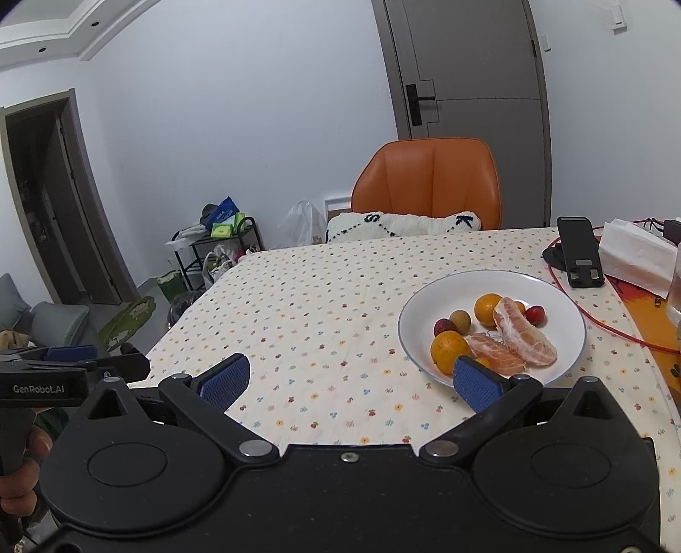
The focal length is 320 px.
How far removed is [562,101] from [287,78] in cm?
149.6

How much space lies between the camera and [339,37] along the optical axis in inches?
53.88

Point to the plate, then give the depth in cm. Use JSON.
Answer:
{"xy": [430, 298], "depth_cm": 37.7}

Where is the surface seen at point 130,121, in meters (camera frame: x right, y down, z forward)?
(-1.696, -1.232, 1.786)

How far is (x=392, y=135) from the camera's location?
1.621 meters

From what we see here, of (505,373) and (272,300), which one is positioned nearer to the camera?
(505,373)

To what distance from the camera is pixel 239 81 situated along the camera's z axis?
5.159ft

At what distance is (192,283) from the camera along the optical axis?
2.245m

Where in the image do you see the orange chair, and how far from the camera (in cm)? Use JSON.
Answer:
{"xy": [430, 183], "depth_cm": 89.6}

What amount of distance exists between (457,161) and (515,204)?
3.554 ft

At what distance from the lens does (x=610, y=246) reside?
35.0 cm

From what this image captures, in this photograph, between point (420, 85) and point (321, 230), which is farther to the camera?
point (321, 230)

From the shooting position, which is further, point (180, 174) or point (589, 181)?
point (180, 174)

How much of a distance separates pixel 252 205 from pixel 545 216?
6.101ft

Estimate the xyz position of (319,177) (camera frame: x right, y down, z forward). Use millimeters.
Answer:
(-187, -619, 1823)

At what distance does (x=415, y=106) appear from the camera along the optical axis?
1.498m

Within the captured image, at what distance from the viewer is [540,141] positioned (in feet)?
4.686

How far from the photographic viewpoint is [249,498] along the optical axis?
0.139ft

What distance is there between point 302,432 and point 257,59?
6.447 feet
